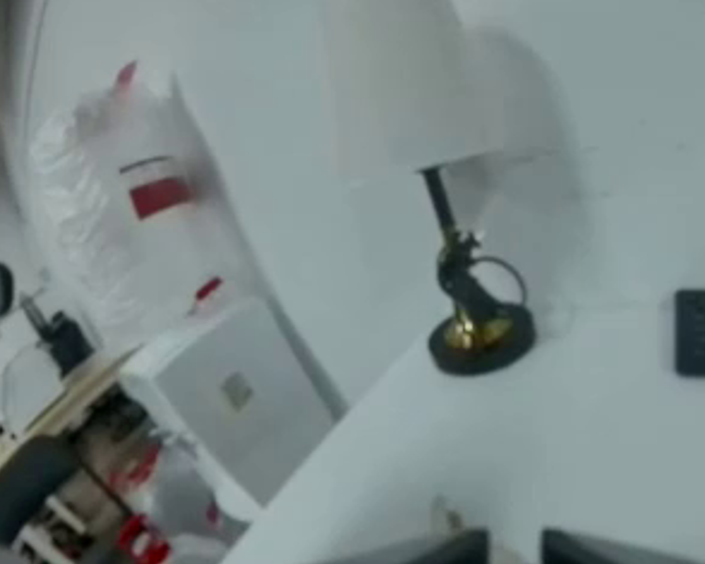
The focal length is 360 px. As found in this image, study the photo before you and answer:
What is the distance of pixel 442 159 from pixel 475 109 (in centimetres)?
5.8

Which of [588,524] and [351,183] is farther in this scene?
[351,183]

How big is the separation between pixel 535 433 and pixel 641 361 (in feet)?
0.438

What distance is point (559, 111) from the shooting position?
1.063ft

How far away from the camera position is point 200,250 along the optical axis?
0.820 metres

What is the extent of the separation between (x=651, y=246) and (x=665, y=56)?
19.8 centimetres

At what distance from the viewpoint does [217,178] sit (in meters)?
0.793

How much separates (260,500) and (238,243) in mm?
547

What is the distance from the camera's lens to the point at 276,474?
0.779 m

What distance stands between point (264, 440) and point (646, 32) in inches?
35.86

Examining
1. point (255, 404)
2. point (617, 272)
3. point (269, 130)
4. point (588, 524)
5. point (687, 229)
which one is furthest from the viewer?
point (255, 404)

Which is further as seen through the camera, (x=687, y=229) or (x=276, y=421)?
(x=276, y=421)

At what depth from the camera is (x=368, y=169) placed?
1.027 ft

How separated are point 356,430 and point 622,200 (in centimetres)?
37.7

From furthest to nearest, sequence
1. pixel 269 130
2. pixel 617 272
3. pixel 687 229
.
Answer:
pixel 269 130 > pixel 617 272 > pixel 687 229

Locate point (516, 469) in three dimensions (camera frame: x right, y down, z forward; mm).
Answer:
(116, 142, 229)

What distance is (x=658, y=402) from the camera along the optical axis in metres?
0.208

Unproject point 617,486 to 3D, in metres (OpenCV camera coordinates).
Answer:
(0.169, 0.137, 0.170)

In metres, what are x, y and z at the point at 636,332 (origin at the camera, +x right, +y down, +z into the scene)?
(0.293, 0.044, 0.297)

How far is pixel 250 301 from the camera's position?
82.3 cm

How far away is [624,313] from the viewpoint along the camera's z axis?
0.335m

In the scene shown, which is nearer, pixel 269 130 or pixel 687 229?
pixel 687 229

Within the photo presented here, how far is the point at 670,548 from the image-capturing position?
0.114 metres
